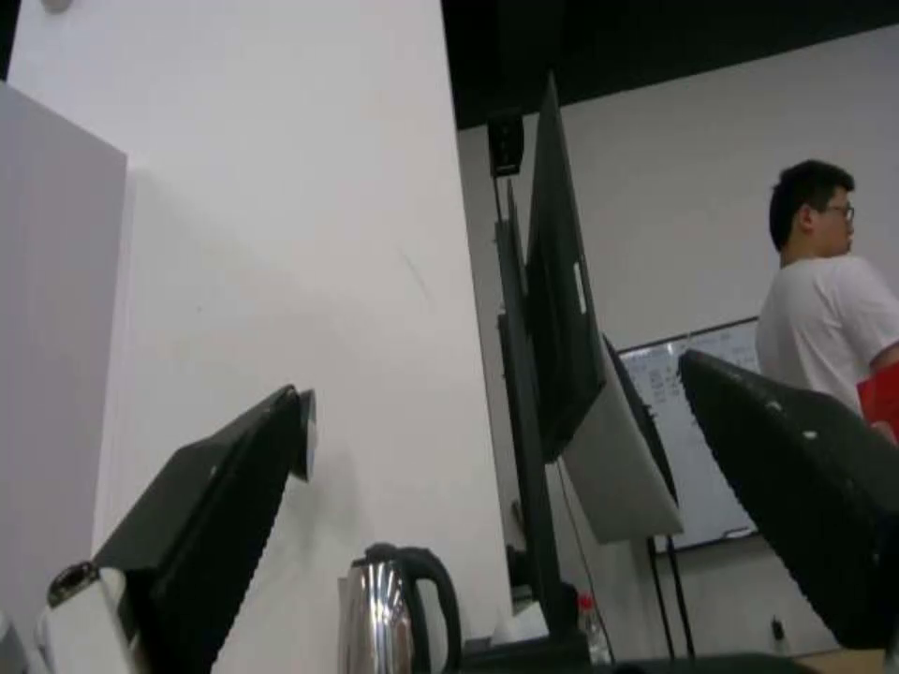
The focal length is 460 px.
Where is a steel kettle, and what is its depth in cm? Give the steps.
Location: (382, 611)
Endpoints: (341, 608), (457, 608)
Size in pixels = 457 - 341 = 116 px
True size ≈ 18.9 cm
Depth = focal length · true size / size in pixels = 460 · 18.9 / 116 = 74.9 cm
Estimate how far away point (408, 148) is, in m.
1.027
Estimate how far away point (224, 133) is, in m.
1.065
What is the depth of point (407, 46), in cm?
107.8
